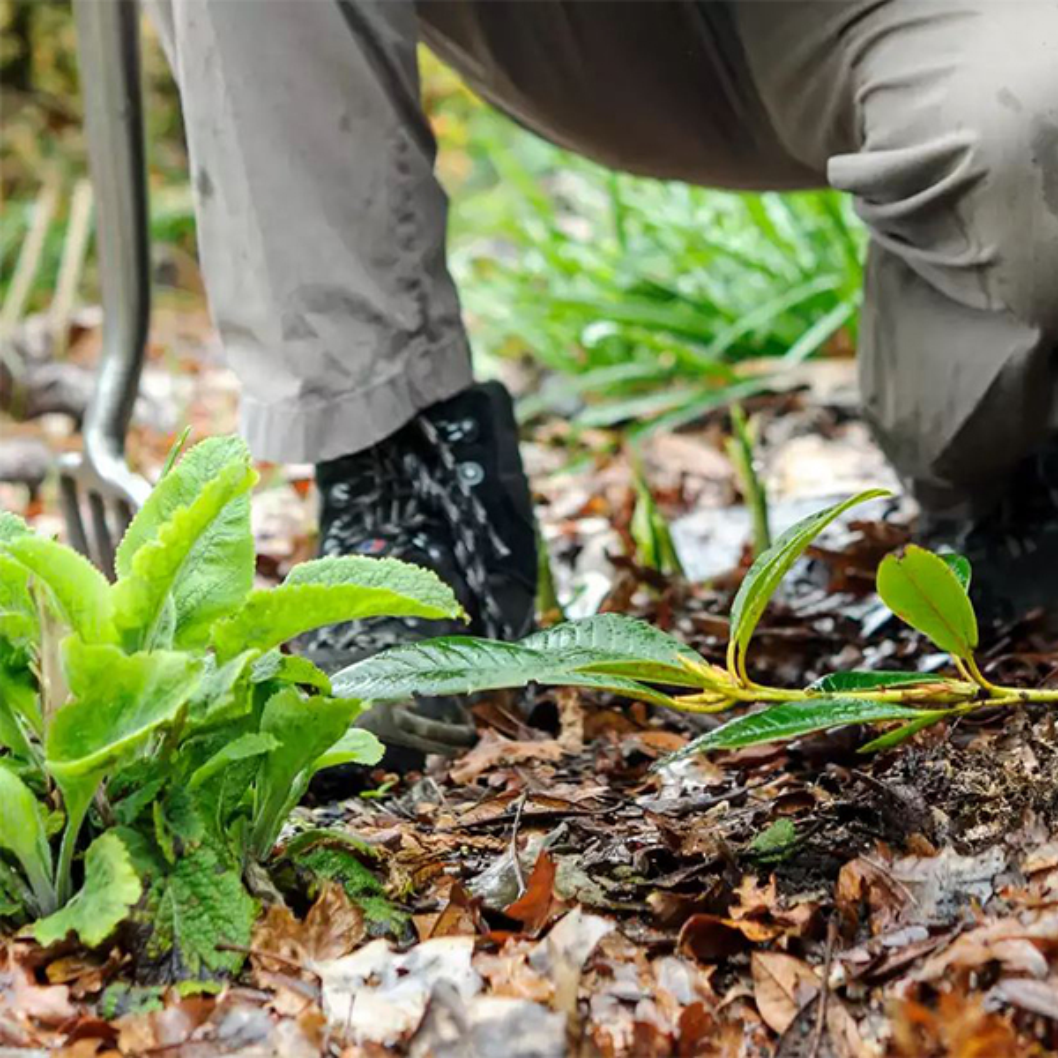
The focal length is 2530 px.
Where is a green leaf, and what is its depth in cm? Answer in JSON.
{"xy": [790, 723], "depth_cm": 83.1}
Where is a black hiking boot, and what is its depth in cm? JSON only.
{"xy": [439, 531], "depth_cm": 119.2}
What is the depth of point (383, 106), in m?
1.159
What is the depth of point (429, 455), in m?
1.210
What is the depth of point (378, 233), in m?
1.163
